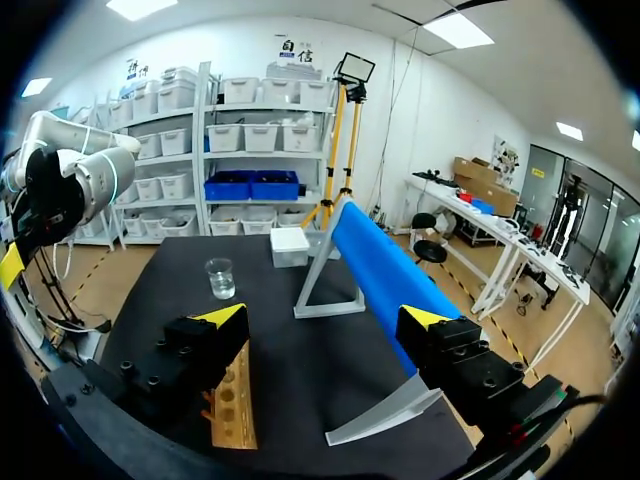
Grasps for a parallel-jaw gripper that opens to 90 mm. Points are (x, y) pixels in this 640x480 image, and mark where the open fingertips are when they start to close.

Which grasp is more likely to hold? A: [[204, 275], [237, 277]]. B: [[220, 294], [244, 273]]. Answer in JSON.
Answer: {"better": "A", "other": "slips"}

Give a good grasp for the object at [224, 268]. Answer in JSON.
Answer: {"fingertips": [[204, 279], [237, 272]]}

